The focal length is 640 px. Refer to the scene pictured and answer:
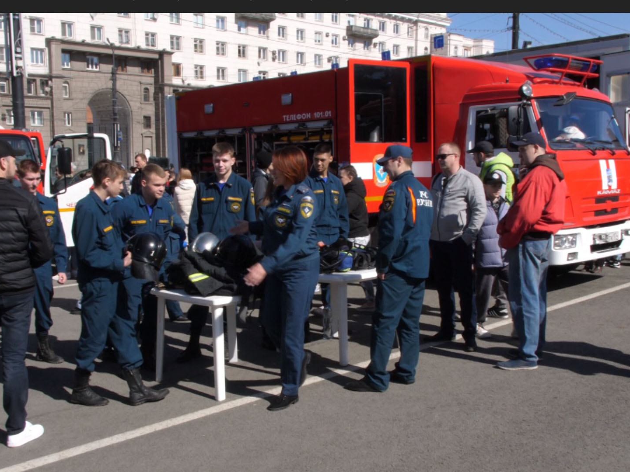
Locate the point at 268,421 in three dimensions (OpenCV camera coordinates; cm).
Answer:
(-33, 130, 446)

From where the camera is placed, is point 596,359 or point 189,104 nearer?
point 596,359

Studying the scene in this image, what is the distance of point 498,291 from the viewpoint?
7739 millimetres

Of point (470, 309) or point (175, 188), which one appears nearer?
point (470, 309)

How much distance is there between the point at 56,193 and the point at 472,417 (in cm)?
795

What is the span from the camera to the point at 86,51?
54.9 m

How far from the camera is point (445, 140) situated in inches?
366

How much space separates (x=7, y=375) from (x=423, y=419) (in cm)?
280

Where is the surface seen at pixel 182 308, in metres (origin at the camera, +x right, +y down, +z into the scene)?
(-1.74, 0.96, 8.31)

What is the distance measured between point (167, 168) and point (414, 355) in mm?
8559

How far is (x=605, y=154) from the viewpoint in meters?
8.56

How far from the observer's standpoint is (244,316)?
20.2 feet

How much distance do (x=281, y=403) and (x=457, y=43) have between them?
7641cm

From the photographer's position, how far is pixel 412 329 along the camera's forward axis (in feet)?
16.8

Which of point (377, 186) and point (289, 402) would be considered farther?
point (377, 186)

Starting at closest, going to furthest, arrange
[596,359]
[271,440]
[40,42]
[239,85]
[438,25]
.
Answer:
1. [271,440]
2. [596,359]
3. [239,85]
4. [40,42]
5. [438,25]

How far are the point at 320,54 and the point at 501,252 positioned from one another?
67.1 meters

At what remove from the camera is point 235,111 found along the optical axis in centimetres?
1144

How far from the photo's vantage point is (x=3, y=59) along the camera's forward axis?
2013 inches

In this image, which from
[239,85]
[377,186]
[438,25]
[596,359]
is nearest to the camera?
[596,359]

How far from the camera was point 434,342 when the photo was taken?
20.9 ft

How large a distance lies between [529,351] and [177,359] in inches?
123

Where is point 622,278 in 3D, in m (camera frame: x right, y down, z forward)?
(4.49, 0.63, 9.59)
